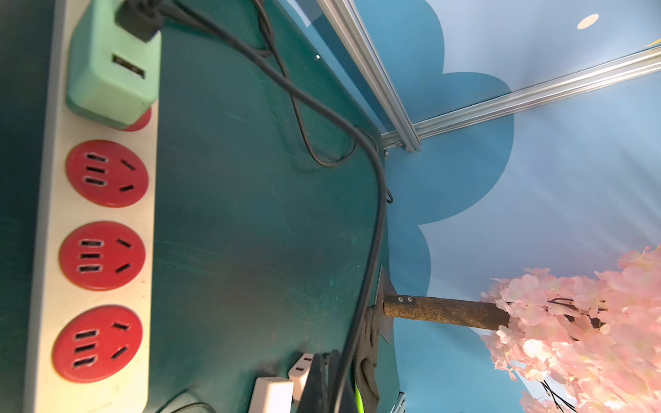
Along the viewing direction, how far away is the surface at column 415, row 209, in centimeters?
66.8
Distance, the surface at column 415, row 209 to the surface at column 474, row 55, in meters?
0.346
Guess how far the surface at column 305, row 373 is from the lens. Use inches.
10.9
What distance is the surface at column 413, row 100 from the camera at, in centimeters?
56.2
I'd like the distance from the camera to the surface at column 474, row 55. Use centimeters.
44.5
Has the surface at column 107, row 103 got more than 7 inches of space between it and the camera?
nope
